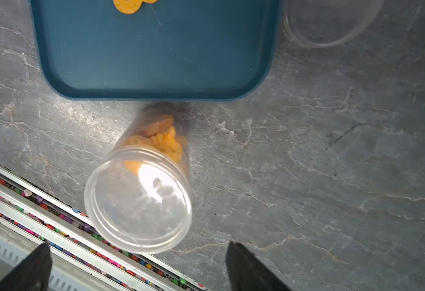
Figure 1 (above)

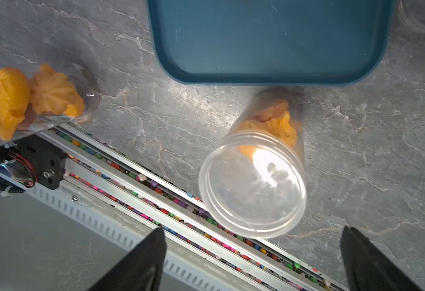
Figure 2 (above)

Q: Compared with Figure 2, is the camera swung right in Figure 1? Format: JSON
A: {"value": "yes"}
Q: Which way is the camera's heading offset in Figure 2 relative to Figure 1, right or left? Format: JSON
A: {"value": "left"}
